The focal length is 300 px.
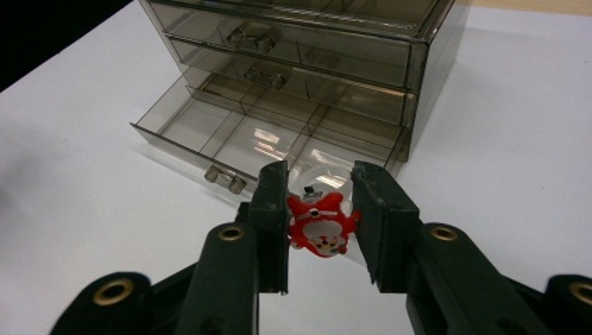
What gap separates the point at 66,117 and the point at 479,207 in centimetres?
42.3

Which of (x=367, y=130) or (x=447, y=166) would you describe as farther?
(x=367, y=130)

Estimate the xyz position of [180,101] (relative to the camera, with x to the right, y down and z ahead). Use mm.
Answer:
(-116, -66, 305)

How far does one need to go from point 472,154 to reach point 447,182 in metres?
0.032

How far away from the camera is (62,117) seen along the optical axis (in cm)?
35.0

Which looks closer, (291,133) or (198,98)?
(291,133)

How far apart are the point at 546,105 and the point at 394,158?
0.438ft

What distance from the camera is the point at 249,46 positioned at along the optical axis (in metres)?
0.219

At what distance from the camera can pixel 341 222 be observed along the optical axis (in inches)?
3.40

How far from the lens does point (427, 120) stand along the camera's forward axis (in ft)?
0.811

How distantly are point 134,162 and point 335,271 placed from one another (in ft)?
0.696

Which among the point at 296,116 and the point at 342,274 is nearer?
the point at 342,274

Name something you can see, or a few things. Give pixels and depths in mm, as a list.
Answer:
- red figurine (321, 225): 87 mm

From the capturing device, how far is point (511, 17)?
30.1 cm

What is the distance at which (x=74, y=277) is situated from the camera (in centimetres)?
22.8

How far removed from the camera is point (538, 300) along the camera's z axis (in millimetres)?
60

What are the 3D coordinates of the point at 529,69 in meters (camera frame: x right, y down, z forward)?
(0.202, -0.084, 0.259)

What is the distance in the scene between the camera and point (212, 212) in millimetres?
238
